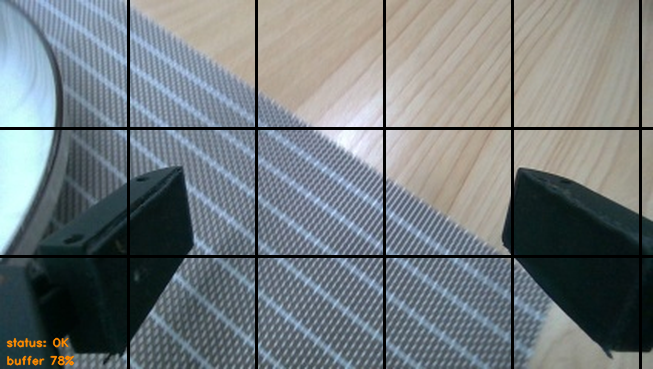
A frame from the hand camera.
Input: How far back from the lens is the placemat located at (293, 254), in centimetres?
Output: Roughly 11.6 centimeters.
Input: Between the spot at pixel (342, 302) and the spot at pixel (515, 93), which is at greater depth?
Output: The spot at pixel (515, 93).
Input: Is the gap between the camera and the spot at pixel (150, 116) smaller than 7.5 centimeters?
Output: No.
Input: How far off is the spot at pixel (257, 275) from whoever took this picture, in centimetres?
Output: Roughly 11.2 centimeters.
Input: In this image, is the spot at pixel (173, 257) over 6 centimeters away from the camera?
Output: Yes.
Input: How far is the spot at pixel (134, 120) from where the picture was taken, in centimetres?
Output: Roughly 13.6 centimeters.
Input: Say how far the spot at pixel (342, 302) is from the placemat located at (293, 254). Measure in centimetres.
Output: Roughly 2.3 centimeters.
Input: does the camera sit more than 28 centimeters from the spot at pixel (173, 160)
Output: No.
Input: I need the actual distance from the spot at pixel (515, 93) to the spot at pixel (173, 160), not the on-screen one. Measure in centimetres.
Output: Roughly 15.5 centimeters.
